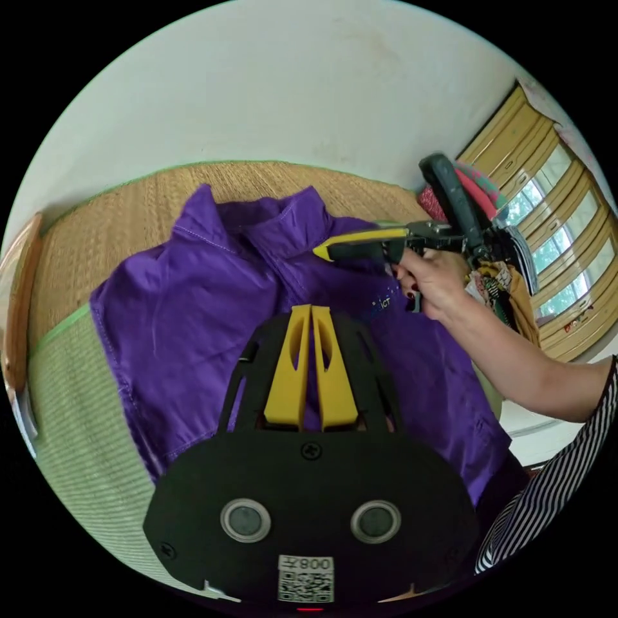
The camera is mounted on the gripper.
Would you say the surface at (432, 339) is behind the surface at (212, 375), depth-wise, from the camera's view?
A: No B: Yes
B: Yes

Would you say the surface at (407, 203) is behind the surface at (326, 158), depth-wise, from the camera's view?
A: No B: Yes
B: Yes

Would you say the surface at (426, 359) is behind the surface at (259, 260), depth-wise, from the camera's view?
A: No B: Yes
B: Yes

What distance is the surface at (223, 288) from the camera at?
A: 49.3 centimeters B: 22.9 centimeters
B: 22.9 centimeters

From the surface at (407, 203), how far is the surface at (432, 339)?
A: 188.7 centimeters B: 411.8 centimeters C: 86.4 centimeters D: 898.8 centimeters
C: 86.4 centimeters

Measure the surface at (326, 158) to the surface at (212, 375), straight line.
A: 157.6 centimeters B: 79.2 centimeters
B: 79.2 centimeters

